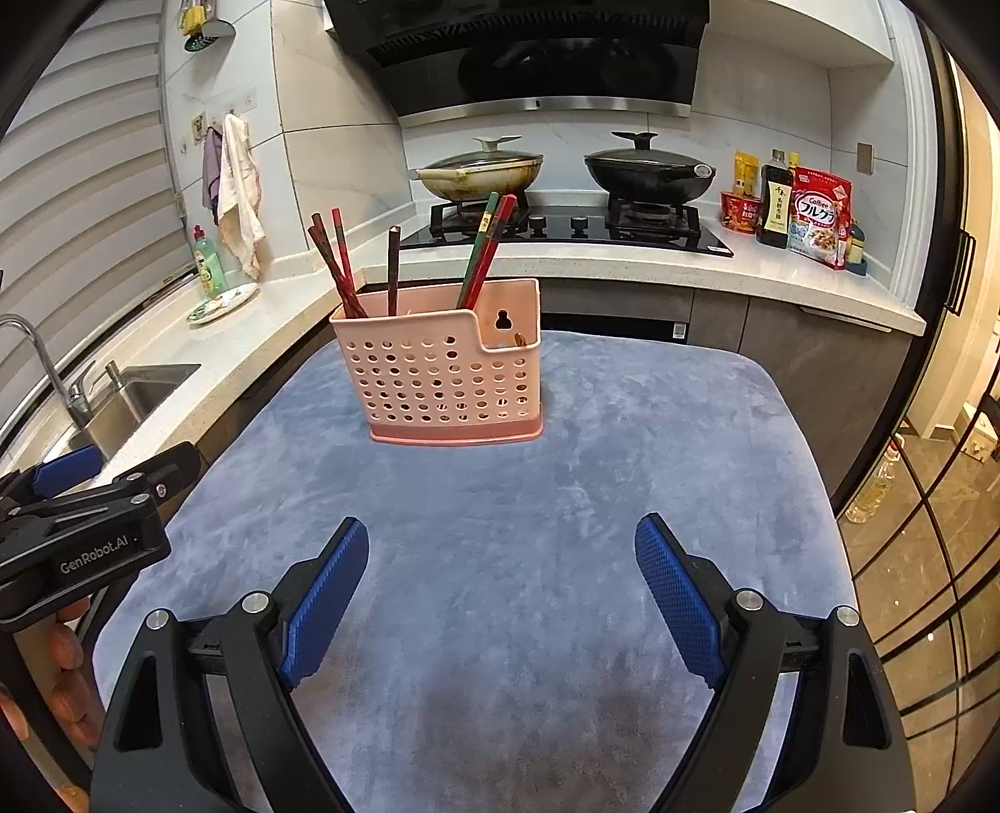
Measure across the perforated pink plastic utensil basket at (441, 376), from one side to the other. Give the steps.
Physical size ≈ 15.8 cm
Edges: (433, 285), (443, 444)
Size in pixels = √((443 − 433)² + (444 − 285)²) = 159 px
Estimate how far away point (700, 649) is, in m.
0.069
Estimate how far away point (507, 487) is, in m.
0.344
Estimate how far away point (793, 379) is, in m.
0.678
